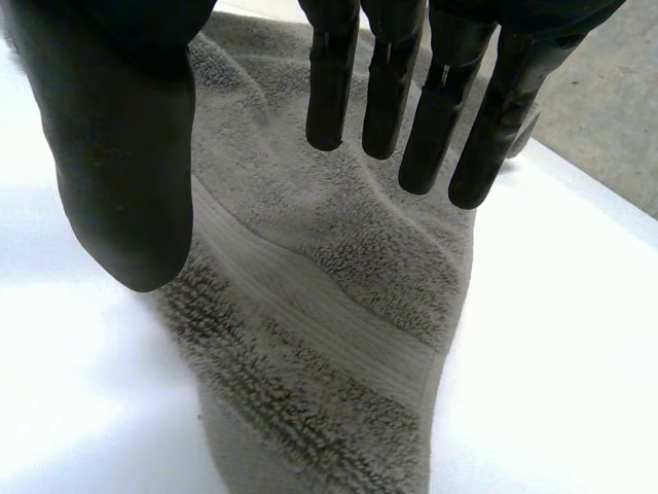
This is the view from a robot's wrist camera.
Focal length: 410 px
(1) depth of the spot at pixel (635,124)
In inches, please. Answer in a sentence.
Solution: Along the camera's viewing axis, the spot at pixel (635,124) is 22.7 in out.
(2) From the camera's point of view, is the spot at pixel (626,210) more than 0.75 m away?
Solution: no
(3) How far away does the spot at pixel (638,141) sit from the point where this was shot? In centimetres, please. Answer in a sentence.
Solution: The spot at pixel (638,141) appears at a camera distance of 57.6 cm.
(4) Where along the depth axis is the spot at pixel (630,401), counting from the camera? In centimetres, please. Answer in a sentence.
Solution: The spot at pixel (630,401) sits 26.4 cm from the camera.
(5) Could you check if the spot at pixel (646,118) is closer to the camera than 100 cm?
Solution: yes
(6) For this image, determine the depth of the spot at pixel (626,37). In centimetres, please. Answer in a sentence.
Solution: The spot at pixel (626,37) lies at roughly 57.9 cm from the camera.
